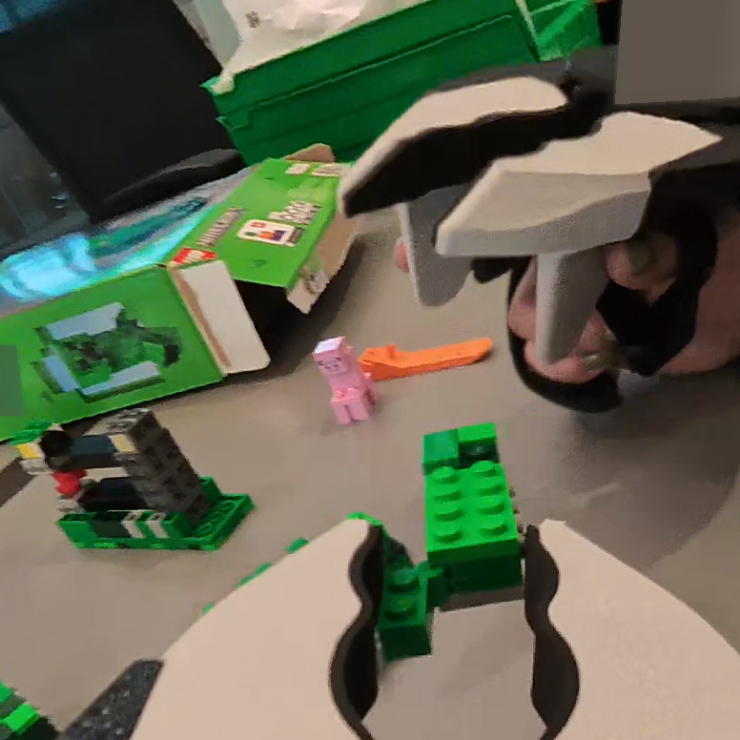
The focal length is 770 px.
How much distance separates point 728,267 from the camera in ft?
0.894

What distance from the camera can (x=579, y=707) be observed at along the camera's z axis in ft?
0.257

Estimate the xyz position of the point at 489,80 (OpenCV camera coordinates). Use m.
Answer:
(0.039, -0.083, 0.268)

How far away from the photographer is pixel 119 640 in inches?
11.87

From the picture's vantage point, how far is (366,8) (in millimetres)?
676

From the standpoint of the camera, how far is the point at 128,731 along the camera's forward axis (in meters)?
0.079

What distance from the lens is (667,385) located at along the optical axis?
31.7 cm

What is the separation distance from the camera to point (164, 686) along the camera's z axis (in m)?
0.086

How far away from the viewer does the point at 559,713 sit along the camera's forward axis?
8.7 centimetres

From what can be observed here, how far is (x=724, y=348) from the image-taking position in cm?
29.3
